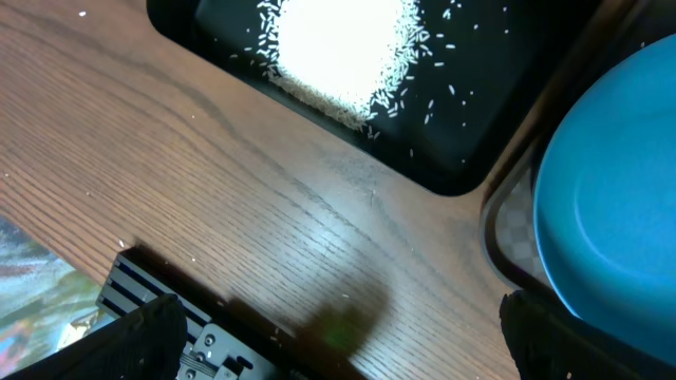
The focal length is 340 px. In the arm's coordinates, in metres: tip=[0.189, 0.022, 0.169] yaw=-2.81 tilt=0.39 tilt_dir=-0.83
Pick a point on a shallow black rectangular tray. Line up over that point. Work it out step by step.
Shallow black rectangular tray: pixel (501, 63)
Where the gripper would land: (376, 211)
Gap right in the picture ≈ 0.086 m
Gap up in the picture ≈ 0.111 m
Picture right, in the arm's axes = (cos(yaw), sin(yaw)) = (cos(-2.81), sin(-2.81)) = (-0.946, -0.326)
Picture up, in the arm's axes = (-sin(yaw), cos(yaw)) = (0.326, -0.946)
Move = gap right × picture right + gap up × picture up = 0.086 × (-0.946, -0.326) + 0.111 × (0.326, -0.946) = (-0.045, -0.133) m
Goal = tip + move = (0.189, 0.022) + (-0.045, -0.133) = (0.144, -0.111) m
Distance to move = √((-0.045)² + (-0.133)²) = 0.140 m
Lined up to begin with (within 0.02 m)? 0.140 ≥ 0.02, so no
